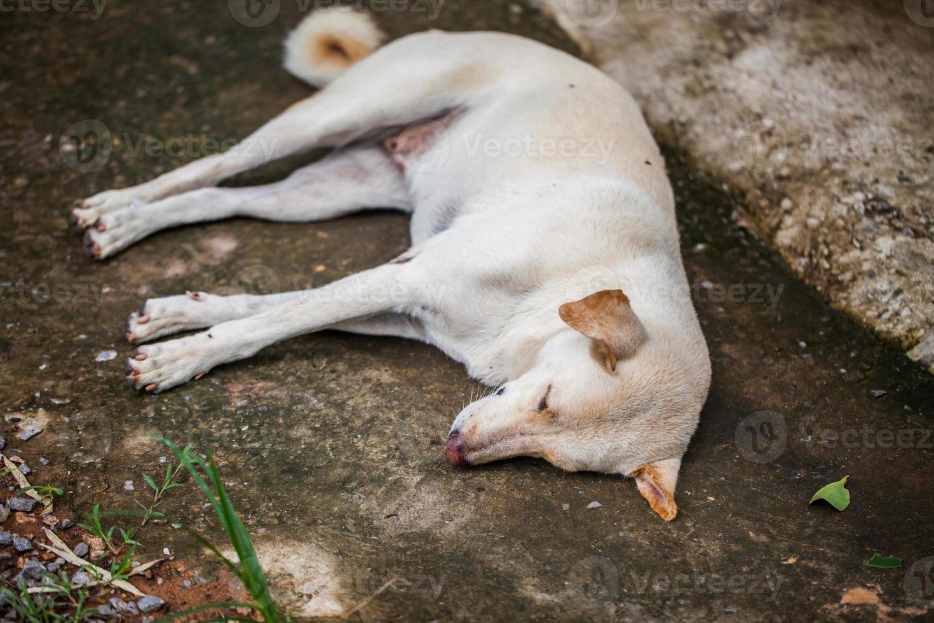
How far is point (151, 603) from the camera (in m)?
2.420
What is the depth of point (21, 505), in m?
2.666
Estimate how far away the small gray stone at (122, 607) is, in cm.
239.6
